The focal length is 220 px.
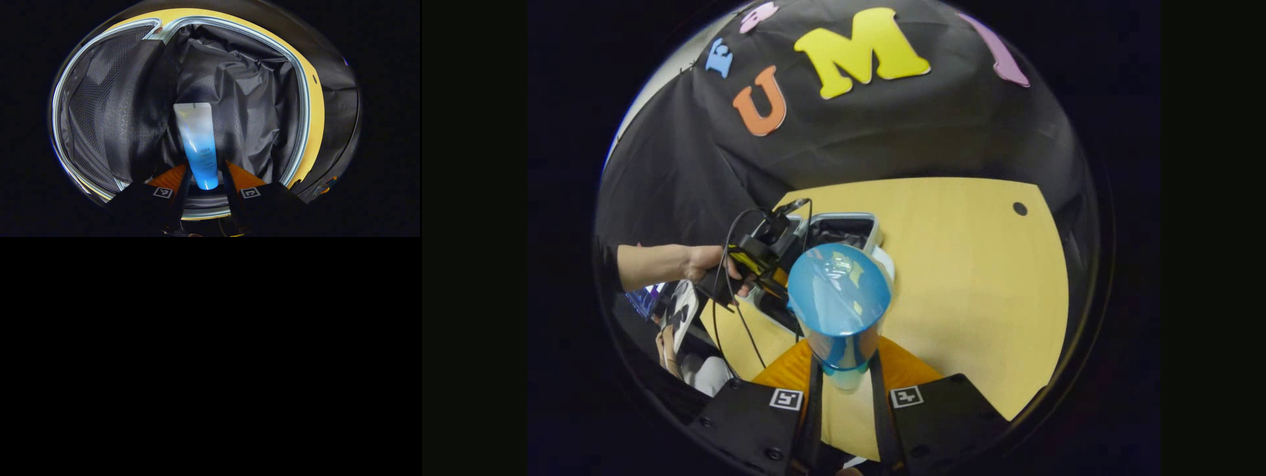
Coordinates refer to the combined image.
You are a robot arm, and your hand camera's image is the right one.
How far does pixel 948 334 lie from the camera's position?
289mm

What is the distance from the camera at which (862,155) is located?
0.66 meters

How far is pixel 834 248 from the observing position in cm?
8.0

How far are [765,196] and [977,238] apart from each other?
1.01 m

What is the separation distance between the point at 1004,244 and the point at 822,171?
2.345 ft

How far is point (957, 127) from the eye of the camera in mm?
428

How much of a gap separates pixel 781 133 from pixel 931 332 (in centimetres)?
88.7

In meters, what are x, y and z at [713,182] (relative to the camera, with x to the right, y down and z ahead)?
(-0.639, -0.327, 0.822)

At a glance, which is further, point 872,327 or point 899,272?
point 899,272

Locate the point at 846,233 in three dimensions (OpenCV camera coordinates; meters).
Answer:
(0.002, -0.024, 0.552)

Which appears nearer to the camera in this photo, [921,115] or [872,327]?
[872,327]

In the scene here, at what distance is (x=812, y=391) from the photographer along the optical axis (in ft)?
0.24

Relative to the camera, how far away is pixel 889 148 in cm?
59.3

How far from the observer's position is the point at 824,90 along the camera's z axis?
49.2 cm

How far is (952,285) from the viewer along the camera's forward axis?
348 mm

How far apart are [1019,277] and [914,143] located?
49.9 cm
